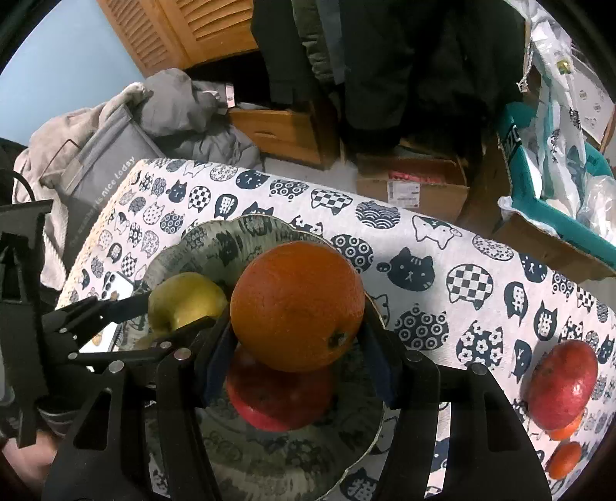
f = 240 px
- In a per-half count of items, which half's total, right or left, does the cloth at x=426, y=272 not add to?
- left
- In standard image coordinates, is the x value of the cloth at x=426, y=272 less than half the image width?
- no
